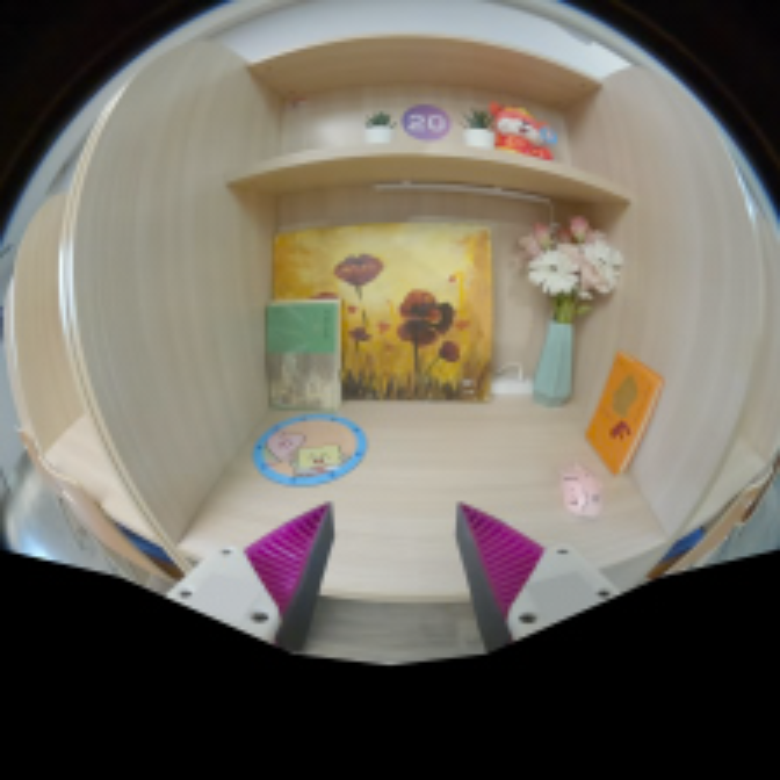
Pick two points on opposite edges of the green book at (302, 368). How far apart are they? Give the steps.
Actual size ~ 23.8 cm
Edge pixels: (302, 301), (302, 409)
Size in pixels = 409 - 301 = 108 px
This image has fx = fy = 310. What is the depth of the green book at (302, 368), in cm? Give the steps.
Distance from the camera = focal length * actual size / size in pixels = 310 * 23.8 / 108 = 68.3 cm
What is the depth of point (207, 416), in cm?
43.6
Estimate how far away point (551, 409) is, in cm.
64.0
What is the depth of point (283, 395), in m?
0.665
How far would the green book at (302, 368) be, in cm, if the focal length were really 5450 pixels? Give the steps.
Distance from the camera = focal length * actual size / size in pixels = 5450 * 23.8 / 108 = 1201.0 cm
